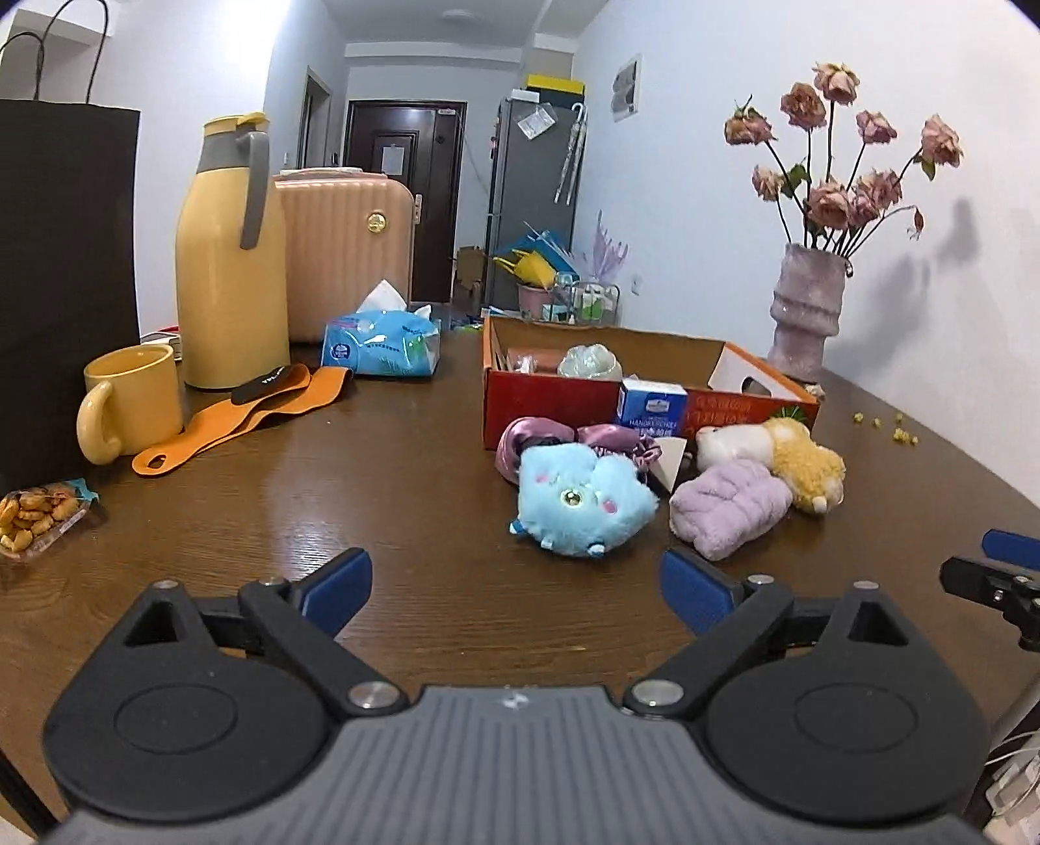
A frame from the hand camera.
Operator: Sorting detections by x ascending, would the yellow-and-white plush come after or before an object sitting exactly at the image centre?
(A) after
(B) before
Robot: (A)
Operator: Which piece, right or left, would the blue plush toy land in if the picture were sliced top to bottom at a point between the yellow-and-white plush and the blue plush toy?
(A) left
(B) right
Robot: (A)
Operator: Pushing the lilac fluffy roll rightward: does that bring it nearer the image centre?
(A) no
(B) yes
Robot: (A)
